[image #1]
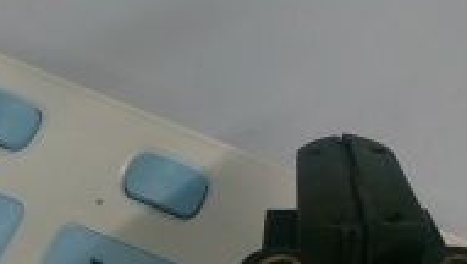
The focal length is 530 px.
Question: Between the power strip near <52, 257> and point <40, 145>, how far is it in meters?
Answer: 0.026 m

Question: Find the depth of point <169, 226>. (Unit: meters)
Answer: 0.121 m

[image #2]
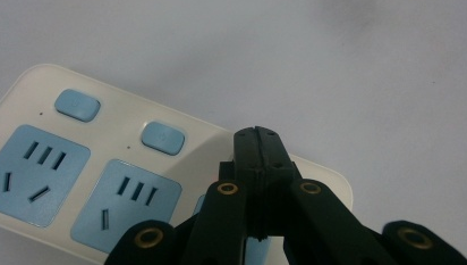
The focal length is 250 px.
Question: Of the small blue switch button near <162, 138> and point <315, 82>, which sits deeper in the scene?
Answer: point <315, 82>

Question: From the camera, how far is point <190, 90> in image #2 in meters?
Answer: 0.152 m

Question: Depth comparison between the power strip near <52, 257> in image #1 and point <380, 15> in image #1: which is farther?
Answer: point <380, 15> in image #1

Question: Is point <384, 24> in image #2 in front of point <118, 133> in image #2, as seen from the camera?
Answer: nope

